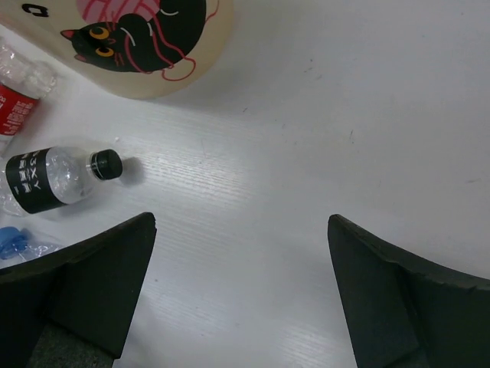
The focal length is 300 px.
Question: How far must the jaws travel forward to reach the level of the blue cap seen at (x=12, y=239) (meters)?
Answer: roughly 0.084m

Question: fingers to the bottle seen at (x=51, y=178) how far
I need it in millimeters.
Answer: roughly 246mm

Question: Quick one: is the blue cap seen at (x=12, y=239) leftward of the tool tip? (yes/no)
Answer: yes

